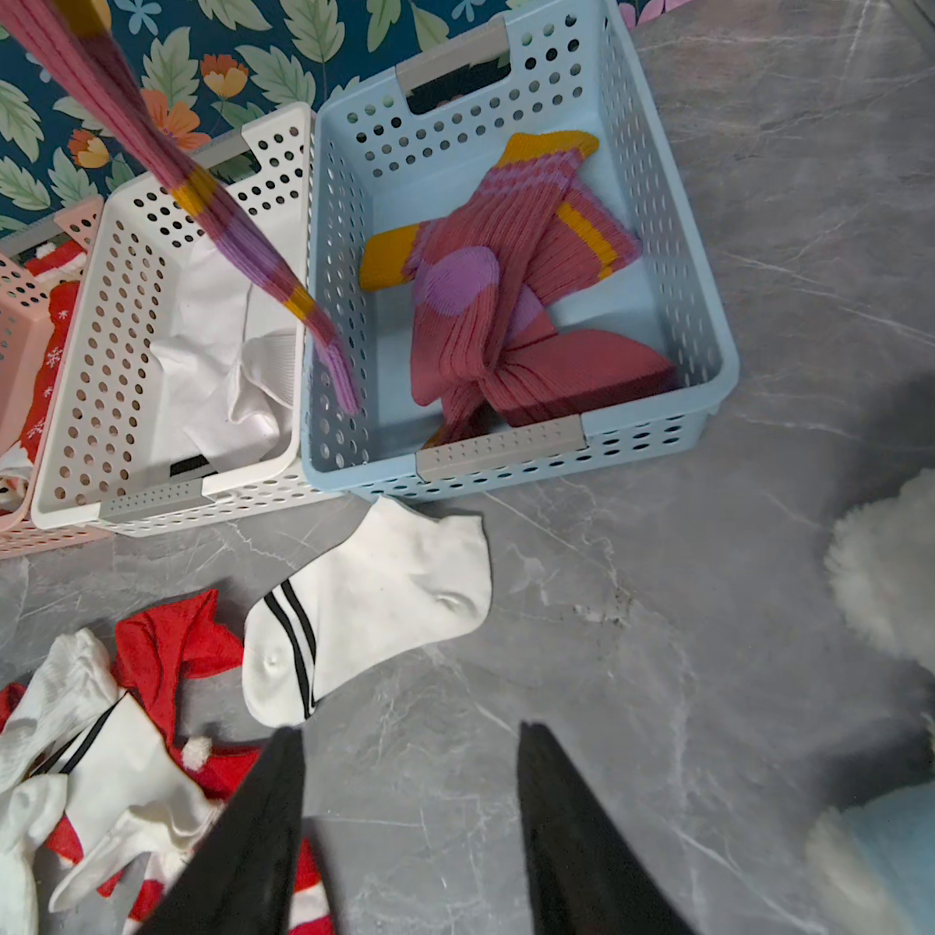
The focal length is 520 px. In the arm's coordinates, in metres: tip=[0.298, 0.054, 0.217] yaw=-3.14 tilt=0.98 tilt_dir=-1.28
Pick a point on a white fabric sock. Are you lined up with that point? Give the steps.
White fabric sock: at (72, 689)
Where the gripper would land, going straight down: (556, 742)
Offset right in the picture ≈ -0.320 m
Offset up in the picture ≈ 0.026 m
Picture right, in the arm's axes = (cos(yaw), sin(yaw)) = (cos(-3.14), sin(-3.14)) = (-1.000, -0.002)
Picture up, in the arm's axes = (-sin(yaw), cos(yaw)) = (0.002, -1.000)
Move = offset right * picture right + offset up * picture up = -0.320 * (-1.000, -0.002) + 0.026 * (0.002, -1.000) = (0.320, -0.025) m
Target = tip + move = (0.298, 0.054) + (0.320, -0.025) = (0.618, 0.029) m
Length of the move = sqrt(0.320^2 + (-0.025)^2) = 0.321 m
Lined up (within 0.02 m)? 0.321 >= 0.02, so no
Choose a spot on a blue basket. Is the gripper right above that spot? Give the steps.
Blue basket: at (399, 164)
Where the gripper would land, going straight down: (556, 742)
Offset right in the picture ≈ -0.071 m
Offset up in the picture ≈ 0.395 m
Picture right, in the arm's axes = (cos(yaw), sin(yaw)) = (cos(-3.14), sin(-3.14)) = (-1.000, -0.002)
Picture up, in the arm's axes = (-sin(yaw), cos(yaw)) = (0.002, -1.000)
Move = offset right * picture right + offset up * picture up = -0.071 * (-1.000, -0.002) + 0.395 * (0.002, -1.000) = (0.072, -0.395) m
Target = tip + move = (0.298, 0.054) + (0.072, -0.395) = (0.370, -0.341) m
Length of the move = sqrt(0.072^2 + (-0.395)^2) = 0.402 m
Lined up (within 0.02 m)? 0.402 >= 0.02, so no
